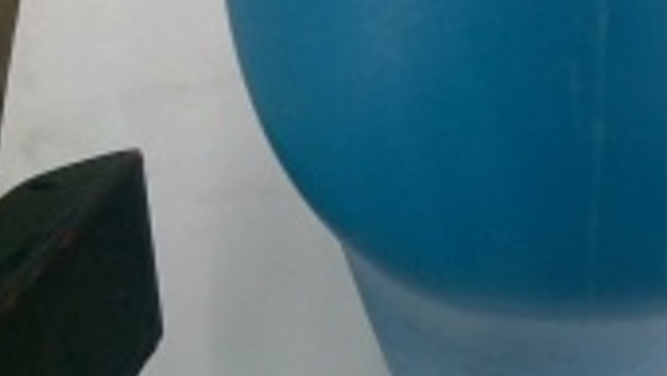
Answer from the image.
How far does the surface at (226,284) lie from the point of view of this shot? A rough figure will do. Depth: 9 in.
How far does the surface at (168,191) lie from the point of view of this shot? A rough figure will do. Depth: 9 in.
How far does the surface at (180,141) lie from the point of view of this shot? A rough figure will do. Depth: 9 in.
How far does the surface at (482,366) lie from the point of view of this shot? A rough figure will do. Depth: 3 in.
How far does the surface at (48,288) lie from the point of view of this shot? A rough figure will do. Depth: 3 in.
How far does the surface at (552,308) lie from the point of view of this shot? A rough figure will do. Depth: 2 in.
